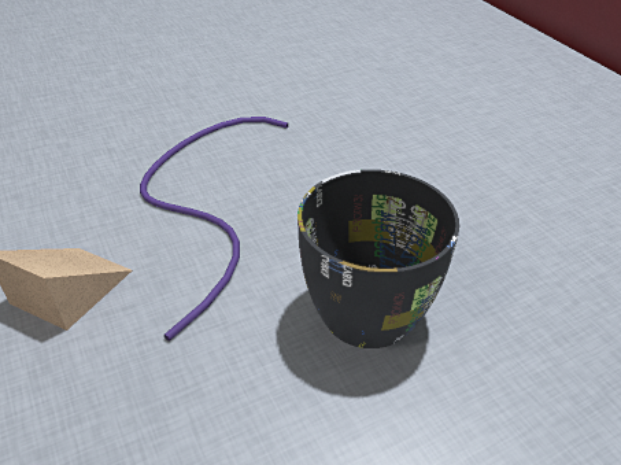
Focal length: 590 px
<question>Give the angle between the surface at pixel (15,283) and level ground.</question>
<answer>90°</answer>
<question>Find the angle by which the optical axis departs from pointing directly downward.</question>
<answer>50°</answer>
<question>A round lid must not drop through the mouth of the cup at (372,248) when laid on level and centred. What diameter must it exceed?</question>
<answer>9 cm</answer>
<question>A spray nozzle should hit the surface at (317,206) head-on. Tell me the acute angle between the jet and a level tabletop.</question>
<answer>2°</answer>
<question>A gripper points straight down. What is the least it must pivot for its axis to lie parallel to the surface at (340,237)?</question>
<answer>12°</answer>
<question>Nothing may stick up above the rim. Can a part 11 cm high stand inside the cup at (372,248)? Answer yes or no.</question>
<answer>no</answer>
